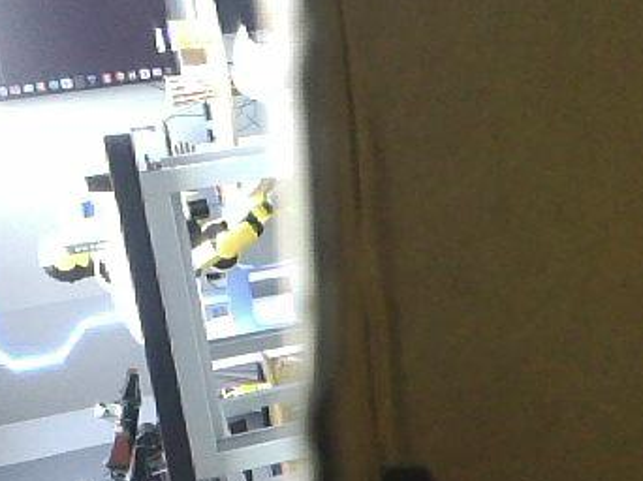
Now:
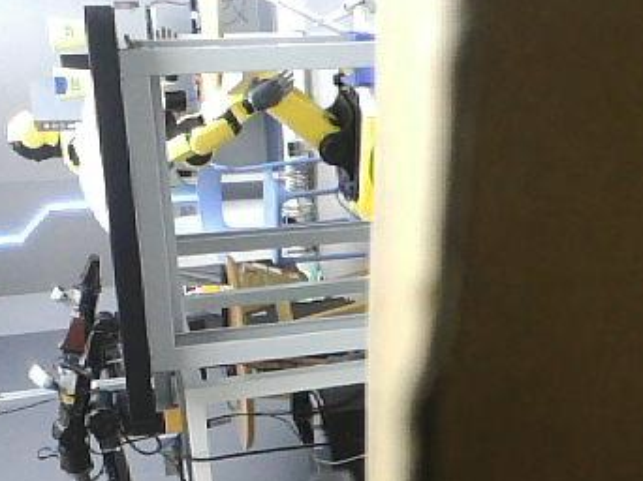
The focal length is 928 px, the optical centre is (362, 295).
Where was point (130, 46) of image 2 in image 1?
[150, 167]
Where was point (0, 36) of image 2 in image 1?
[27, 167]
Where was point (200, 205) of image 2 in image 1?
[231, 306]
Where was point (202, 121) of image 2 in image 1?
[225, 226]
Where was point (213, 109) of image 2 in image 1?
[235, 214]
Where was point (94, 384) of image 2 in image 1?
out of view
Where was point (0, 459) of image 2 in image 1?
out of view
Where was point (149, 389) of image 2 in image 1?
out of view
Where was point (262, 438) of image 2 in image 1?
out of view
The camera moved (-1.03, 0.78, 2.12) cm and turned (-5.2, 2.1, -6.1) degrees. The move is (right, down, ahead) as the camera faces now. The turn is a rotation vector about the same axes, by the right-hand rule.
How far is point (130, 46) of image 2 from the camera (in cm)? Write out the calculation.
In image 1: (150, 167)
Lens distortion: small
Without the rotation = (150, 167) rotated by (5.2, -2.1, 6.1) degrees = (130, 54)
Parallax in y = 54 - 46 = 8 px, too small to triangulate
Depth: about 187.5 cm
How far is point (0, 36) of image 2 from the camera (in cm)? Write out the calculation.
In image 1: (27, 167)
Lens distortion: small
Without the rotation = (27, 167) rotated by (5.2, -2.1, 6.1) degrees = (2, 39)
Parallax in y = 39 - 36 = 3 px, too small to triangulate
Depth: about 568.4 cm
